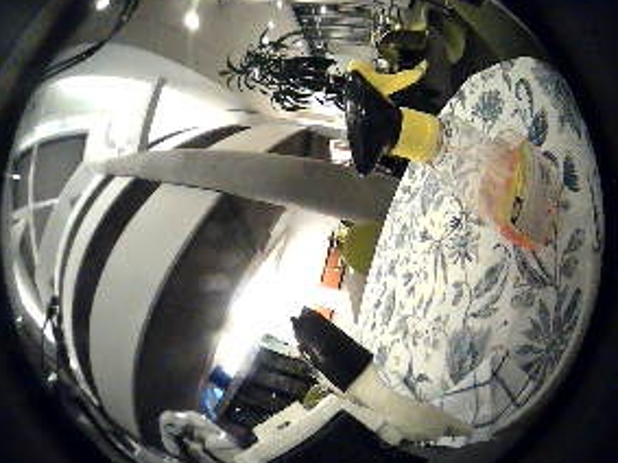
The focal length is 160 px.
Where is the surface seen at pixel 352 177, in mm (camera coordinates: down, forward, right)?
(-520, 1549, 429)

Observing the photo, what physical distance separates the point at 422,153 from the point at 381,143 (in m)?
0.03

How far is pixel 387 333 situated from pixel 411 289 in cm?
14.6

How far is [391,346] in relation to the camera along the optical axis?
1.084ft

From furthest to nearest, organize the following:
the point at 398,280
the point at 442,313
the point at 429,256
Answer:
the point at 398,280, the point at 429,256, the point at 442,313

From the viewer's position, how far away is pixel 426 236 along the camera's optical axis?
33.5 cm

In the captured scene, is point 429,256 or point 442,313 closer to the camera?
point 442,313

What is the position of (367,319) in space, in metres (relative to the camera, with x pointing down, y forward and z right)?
(0.334, 0.565, 0.224)

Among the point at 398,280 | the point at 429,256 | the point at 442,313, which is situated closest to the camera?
the point at 442,313

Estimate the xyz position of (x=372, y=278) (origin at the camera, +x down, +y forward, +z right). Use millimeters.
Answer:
(201, 673, 271)

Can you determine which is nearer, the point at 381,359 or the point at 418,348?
the point at 418,348

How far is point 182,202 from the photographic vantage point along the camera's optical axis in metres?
1.83

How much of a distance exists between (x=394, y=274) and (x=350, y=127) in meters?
0.49

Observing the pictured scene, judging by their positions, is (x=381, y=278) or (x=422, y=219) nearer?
(x=422, y=219)

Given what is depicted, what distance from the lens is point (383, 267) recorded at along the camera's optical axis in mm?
584

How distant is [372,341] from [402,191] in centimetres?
52.4

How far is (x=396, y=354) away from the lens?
0.966 ft

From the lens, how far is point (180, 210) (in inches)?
69.10

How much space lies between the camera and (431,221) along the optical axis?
12.91 inches

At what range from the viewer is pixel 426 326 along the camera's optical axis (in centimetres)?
24.1

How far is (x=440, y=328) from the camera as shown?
0.20 meters

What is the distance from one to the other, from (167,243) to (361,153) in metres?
2.17

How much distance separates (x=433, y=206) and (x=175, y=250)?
208.5cm
